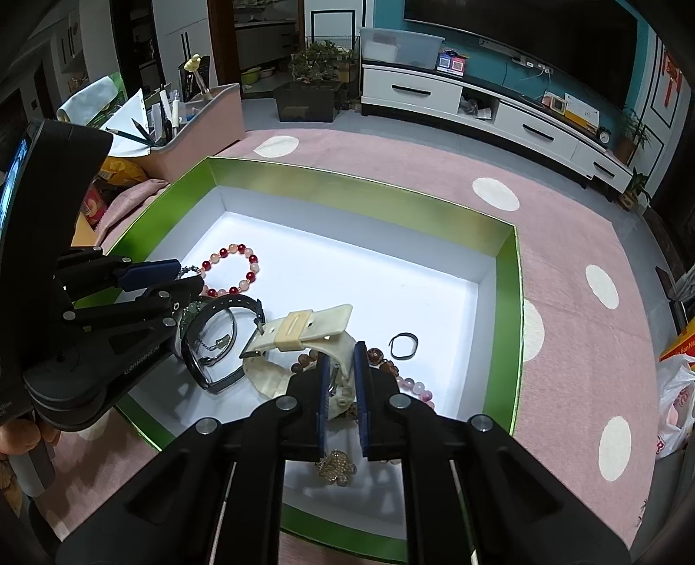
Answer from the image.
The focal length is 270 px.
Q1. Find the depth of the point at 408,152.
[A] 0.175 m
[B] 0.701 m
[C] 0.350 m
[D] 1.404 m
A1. C

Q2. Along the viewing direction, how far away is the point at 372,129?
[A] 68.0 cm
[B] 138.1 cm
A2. B

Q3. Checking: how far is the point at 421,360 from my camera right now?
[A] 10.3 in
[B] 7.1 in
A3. B

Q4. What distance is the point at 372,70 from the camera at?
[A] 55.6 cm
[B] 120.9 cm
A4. B

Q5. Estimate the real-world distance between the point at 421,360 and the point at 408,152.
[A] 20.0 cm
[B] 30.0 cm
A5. B

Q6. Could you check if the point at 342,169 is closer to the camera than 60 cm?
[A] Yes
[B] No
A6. A

